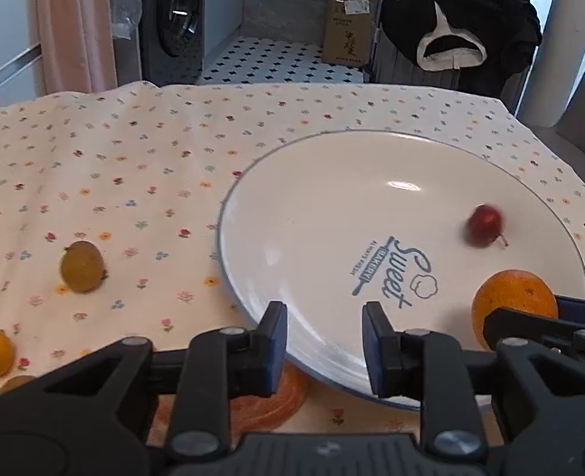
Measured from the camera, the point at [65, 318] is 0.216 m away.
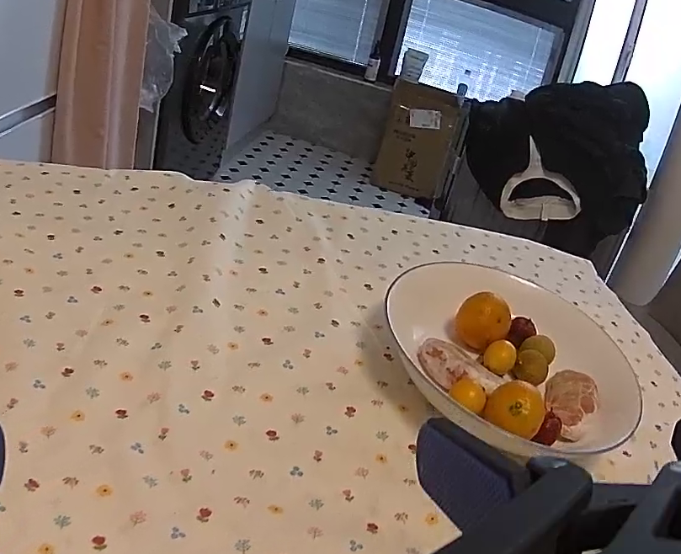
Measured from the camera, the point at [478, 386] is 0.386 m away.
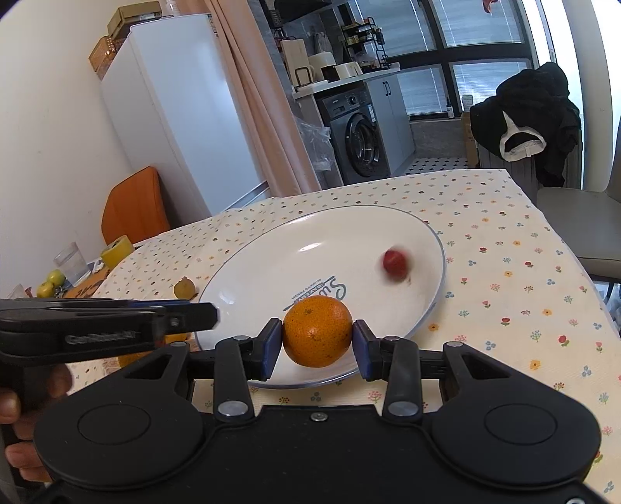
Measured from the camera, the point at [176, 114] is 0.852 m away.
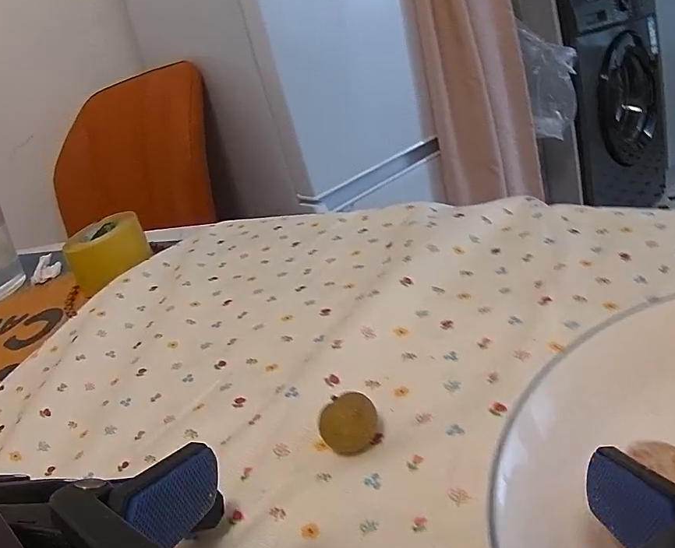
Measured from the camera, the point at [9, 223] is 1.156 m away.
